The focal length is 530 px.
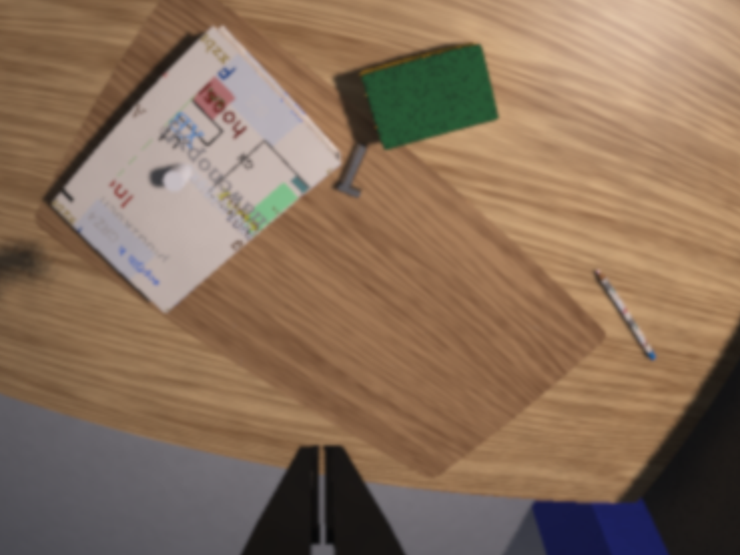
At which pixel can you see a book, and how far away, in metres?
(223,157), 0.349 metres

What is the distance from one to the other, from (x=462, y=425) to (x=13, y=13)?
554 millimetres

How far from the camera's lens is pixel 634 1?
336mm

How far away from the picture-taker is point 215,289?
43.2 cm

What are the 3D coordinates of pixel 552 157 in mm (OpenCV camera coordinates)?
(145, -93, 394)

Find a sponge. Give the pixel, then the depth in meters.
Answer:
(430,95), 0.342 meters

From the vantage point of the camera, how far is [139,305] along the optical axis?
43.6 cm

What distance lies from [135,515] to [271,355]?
1.963m

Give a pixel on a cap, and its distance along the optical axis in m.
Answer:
(177, 177), 0.332 m

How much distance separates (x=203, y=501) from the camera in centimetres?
188.5

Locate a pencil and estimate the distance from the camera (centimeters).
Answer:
[626, 315], 46.1 centimeters

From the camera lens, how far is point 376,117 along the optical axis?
0.347m

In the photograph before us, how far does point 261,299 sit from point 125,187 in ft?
0.485

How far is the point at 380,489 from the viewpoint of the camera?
1.875m

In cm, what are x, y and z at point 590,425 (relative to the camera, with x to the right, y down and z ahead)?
(24.4, 16.2, 53.5)

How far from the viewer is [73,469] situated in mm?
1800

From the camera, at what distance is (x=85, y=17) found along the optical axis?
0.319 meters

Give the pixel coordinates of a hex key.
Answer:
(353, 171)
